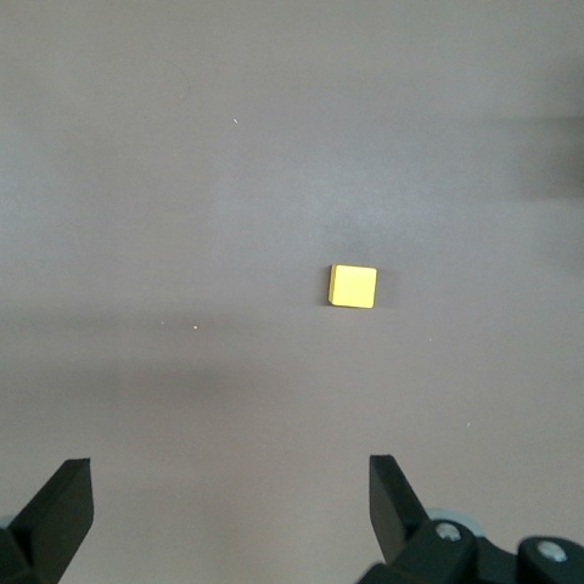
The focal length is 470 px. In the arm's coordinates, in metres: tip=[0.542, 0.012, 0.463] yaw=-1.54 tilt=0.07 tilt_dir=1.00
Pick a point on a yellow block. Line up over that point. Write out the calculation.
Yellow block: at (352, 282)
Where the gripper would land: (270, 311)
Offset right in the picture ≈ 0.101 m
Offset up in the picture ≈ 0.040 m
Picture right, in the arm's axes = (cos(yaw), sin(yaw)) = (cos(-1.54), sin(-1.54)) = (0.031, -1.000)
Picture up, in the arm's axes = (-sin(yaw), cos(yaw)) = (1.000, 0.031)
Move = offset right × picture right + offset up × picture up = 0.101 × (0.031, -1.000) + 0.040 × (1.000, 0.031) = (0.043, -0.100) m
New position = tip + move = (0.542, 0.012) + (0.043, -0.100) = (0.585, -0.088) m
Distance to move = √(0.043² + (-0.100)²) = 0.109 m
Lined up to begin with (within 0.02 m)? 0.109 ≥ 0.02, so no
